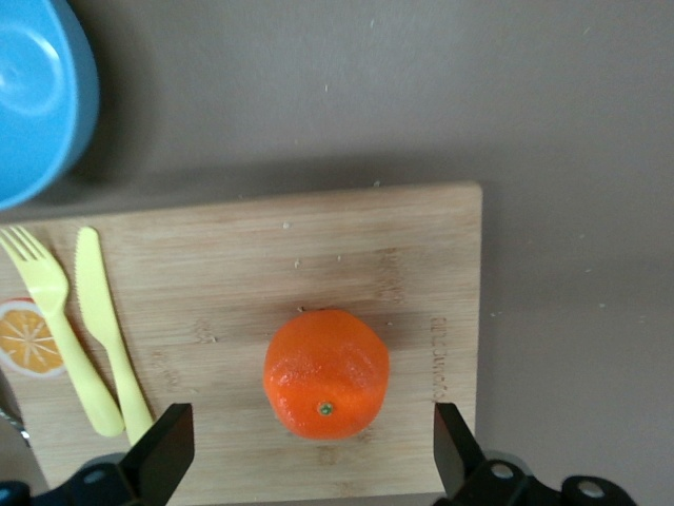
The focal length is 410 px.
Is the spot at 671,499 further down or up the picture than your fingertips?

Down

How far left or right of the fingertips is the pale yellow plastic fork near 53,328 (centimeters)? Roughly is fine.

Left: 17 centimeters

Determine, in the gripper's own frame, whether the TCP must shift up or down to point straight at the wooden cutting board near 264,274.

Up

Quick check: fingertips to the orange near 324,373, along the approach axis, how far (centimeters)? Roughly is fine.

~5 centimeters

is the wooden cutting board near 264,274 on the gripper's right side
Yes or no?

No

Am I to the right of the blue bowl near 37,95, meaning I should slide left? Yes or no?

Yes

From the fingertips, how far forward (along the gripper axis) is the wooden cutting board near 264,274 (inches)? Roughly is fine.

~4 inches

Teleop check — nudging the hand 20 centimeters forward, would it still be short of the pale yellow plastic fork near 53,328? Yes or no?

No

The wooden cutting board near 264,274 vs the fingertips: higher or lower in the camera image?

Higher

